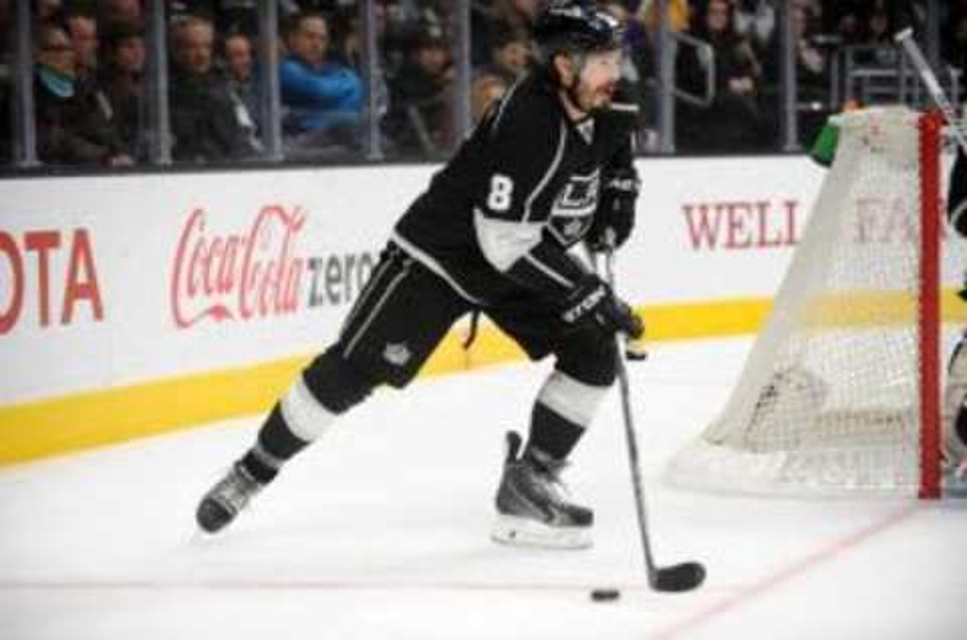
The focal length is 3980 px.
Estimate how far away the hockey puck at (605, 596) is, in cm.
745.8
